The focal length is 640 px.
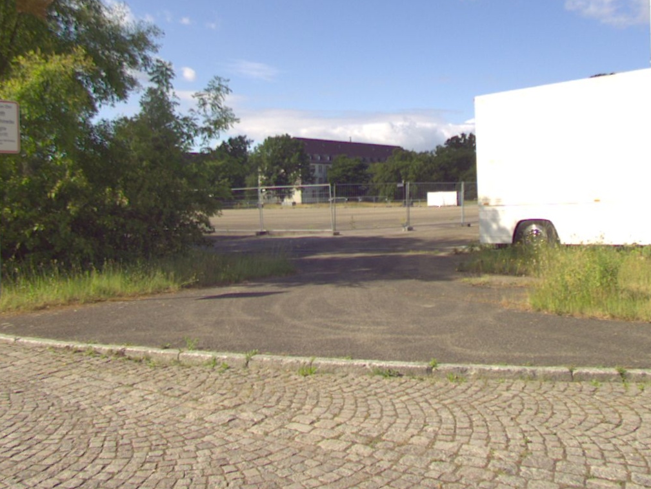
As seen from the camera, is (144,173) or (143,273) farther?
(144,173)

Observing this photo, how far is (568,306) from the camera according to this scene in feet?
25.9

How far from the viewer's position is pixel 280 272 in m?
13.0

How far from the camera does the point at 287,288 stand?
11141 millimetres

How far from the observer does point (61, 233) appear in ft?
35.3

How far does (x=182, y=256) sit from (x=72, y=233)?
212 cm

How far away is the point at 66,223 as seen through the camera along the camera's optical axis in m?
10.9

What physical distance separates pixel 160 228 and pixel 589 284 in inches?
313

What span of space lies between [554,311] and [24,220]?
8.62 m

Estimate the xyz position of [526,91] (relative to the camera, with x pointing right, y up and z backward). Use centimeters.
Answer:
(432, 319, -1365)

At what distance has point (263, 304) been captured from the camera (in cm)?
927

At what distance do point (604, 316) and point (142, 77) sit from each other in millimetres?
9714

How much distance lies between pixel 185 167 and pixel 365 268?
4514mm

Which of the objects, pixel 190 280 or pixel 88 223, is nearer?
pixel 190 280

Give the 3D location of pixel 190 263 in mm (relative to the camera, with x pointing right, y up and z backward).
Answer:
(-2553, -351, -12155)

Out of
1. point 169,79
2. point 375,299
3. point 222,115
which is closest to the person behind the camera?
point 375,299

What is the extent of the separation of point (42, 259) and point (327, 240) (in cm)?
1393

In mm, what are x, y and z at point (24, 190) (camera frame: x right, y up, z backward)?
(-5048, 889, -10726)

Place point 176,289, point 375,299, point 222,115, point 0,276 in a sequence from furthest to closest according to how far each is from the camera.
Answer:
point 222,115, point 0,276, point 176,289, point 375,299

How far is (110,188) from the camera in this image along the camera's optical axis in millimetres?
12695

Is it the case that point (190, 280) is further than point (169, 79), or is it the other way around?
point (169, 79)

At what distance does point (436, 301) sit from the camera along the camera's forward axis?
9.35 metres

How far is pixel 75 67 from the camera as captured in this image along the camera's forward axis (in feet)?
33.6
